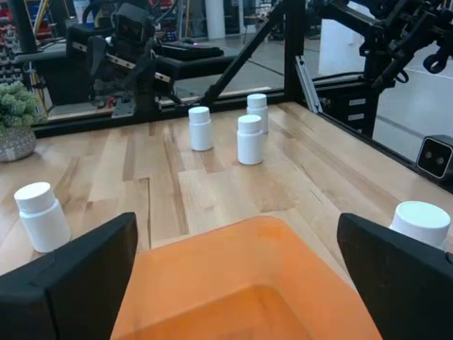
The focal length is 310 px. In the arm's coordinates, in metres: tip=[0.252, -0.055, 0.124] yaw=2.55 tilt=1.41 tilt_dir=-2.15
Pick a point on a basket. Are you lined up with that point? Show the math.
Basket: pixel (237, 274)
Going straight down, the gripper lands: below the image
Gap right in the image ≈ 0.002 m
Gap up in the image ≈ 0.114 m
Image right, in the arm's axes = (cos(yaw), sin(yaw)) = (cos(2.55), sin(2.55)) = (-0.830, 0.558)
Image up, in the arm's axes = (-sin(yaw), cos(yaw)) = (-0.558, -0.830)
Move = gap right × image right + gap up × image up = 0.002 × (-0.830, 0.558) + 0.114 × (-0.558, -0.830) = (-0.065, -0.094) m
Target = tip + move = (0.252, -0.055) + (-0.065, -0.094) = (0.187, -0.149) m
Distance to move = √((-0.065)² + (-0.094)²) = 0.114 m
Lined up (within 0.02 m)? 0.114 ≥ 0.02, so no
